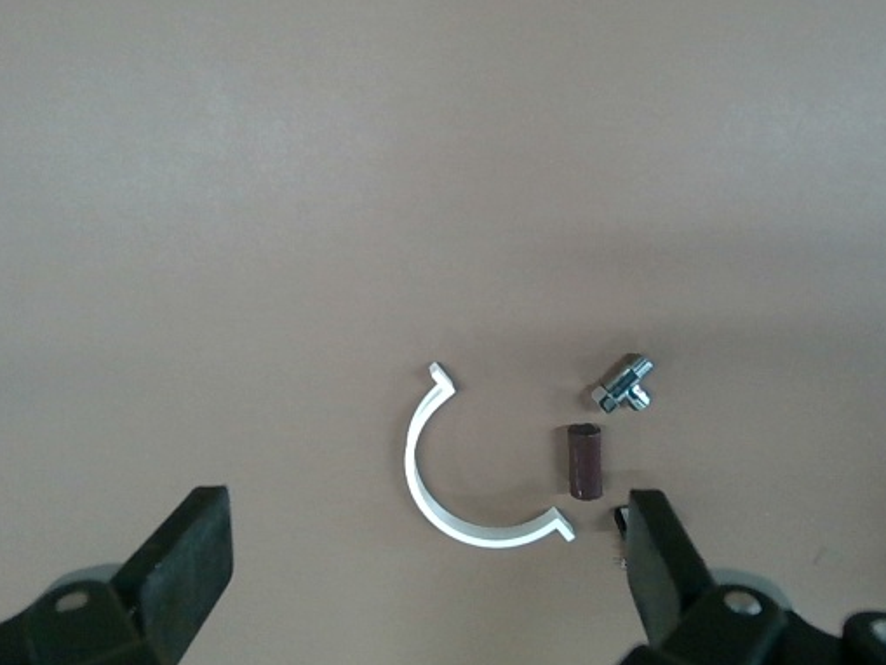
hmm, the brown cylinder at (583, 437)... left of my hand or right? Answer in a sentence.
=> The side of the gripper that the brown cylinder at (583, 437) is on is the right.
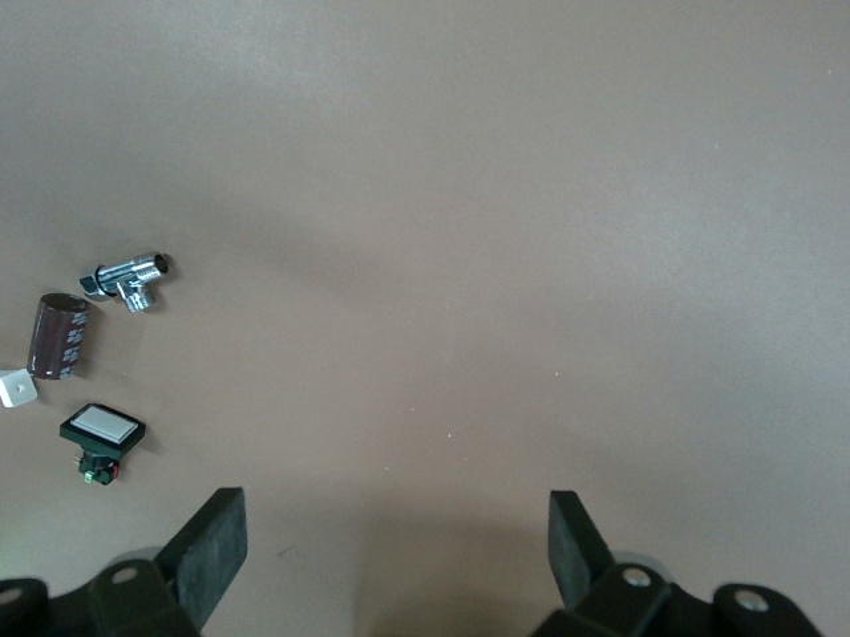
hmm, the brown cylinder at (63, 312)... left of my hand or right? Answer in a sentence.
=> The side of the gripper that the brown cylinder at (63, 312) is on is the left.
